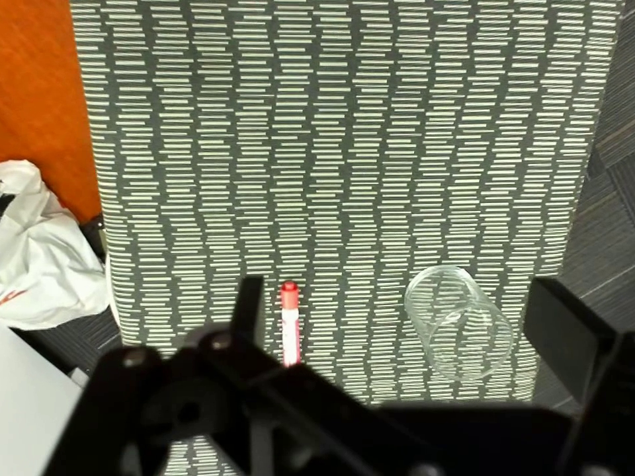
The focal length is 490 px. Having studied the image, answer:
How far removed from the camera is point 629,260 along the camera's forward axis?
4.074 feet

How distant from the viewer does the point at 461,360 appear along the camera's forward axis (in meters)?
0.568

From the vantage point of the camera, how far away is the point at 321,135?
448 millimetres

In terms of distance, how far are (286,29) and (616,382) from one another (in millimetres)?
384

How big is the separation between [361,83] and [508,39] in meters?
0.135

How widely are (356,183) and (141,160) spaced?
20.3cm

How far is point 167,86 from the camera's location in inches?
16.43

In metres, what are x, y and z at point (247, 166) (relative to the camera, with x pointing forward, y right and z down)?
(0.452, -0.065, -0.067)

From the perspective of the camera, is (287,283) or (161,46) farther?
(287,283)

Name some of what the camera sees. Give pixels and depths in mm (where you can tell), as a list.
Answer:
- glass (461, 324)
- marker (290, 324): 511 mm
- white bag (42, 264): 897 mm

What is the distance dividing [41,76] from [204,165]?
2.153 ft

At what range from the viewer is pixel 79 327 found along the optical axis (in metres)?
1.089

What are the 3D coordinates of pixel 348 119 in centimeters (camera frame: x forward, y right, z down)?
(44.6, 2.8, -10.9)

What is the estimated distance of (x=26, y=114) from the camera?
0.922 m

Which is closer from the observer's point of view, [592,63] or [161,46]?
[161,46]

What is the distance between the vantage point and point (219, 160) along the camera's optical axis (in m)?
0.448

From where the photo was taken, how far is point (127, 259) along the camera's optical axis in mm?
478

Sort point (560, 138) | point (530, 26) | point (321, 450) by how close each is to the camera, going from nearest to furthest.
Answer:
1. point (321, 450)
2. point (530, 26)
3. point (560, 138)
